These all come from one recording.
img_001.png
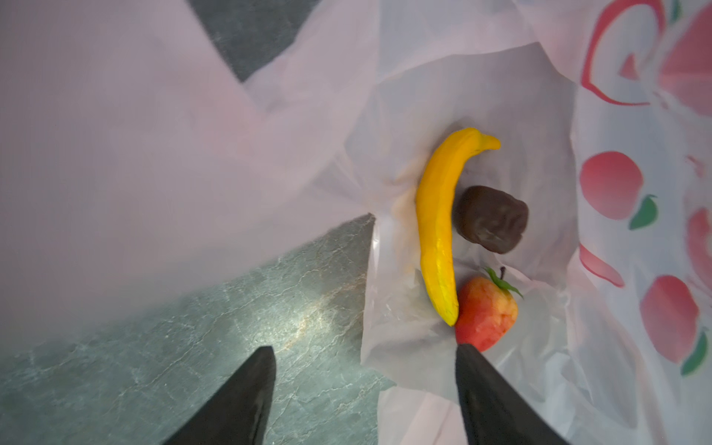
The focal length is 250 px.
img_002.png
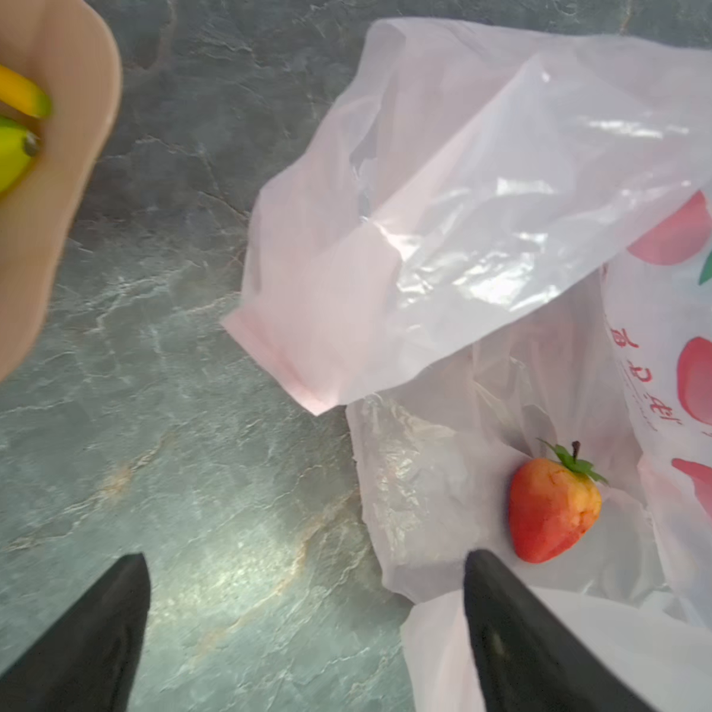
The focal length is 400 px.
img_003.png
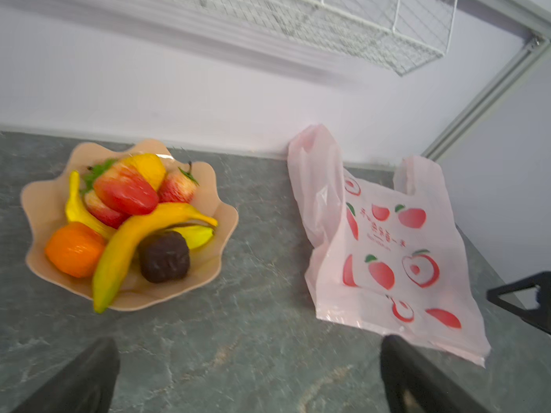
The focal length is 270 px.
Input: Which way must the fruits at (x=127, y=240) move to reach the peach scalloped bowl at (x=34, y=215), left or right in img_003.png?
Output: left
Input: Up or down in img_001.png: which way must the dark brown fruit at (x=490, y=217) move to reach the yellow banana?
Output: up
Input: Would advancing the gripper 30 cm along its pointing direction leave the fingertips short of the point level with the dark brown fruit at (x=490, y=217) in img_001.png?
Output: nope
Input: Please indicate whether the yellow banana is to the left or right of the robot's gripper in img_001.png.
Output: right
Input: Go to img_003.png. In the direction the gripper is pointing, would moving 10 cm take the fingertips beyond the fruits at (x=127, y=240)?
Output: nope
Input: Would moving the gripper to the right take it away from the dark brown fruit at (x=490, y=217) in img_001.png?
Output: nope
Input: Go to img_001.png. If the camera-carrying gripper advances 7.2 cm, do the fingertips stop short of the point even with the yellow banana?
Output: yep
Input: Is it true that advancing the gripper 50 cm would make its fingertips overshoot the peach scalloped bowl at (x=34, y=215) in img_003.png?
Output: yep
